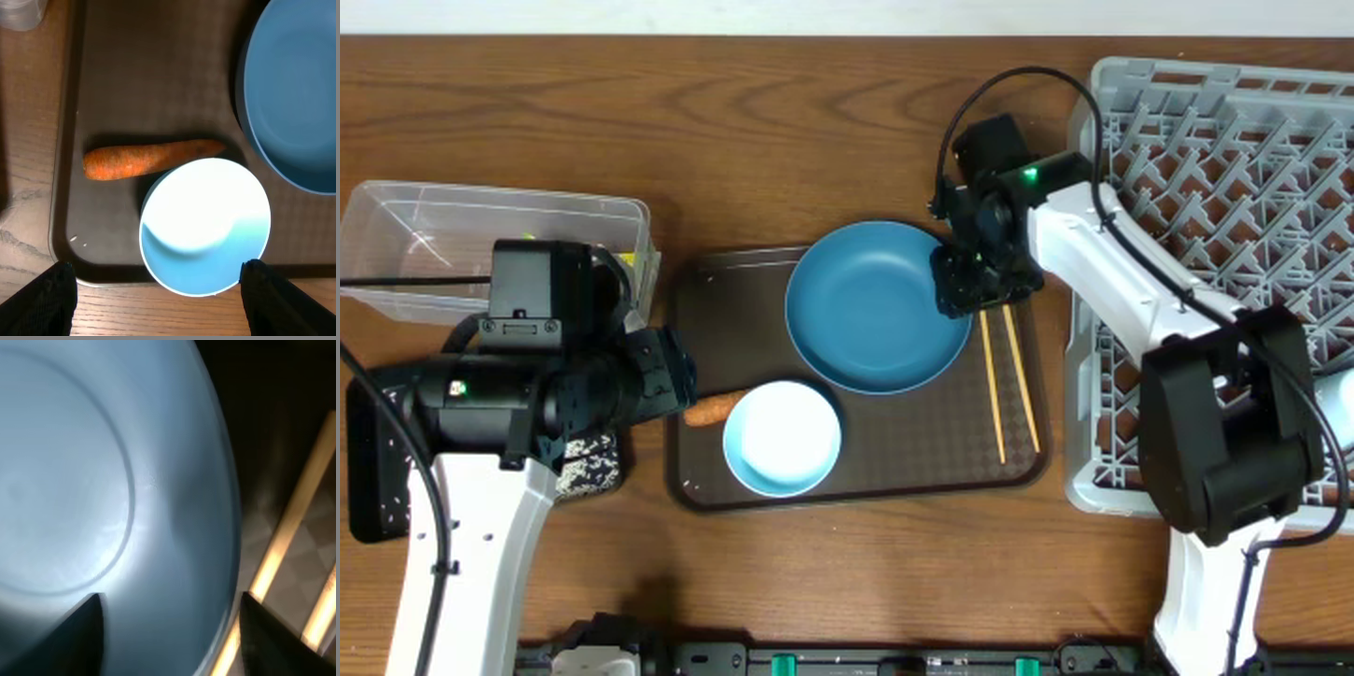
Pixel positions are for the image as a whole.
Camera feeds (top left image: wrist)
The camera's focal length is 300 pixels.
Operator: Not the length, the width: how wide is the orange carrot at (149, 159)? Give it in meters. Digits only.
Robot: 0.024
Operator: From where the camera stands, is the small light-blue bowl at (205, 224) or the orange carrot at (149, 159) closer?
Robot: orange carrot
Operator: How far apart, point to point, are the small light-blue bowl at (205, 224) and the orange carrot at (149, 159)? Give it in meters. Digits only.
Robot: 0.098
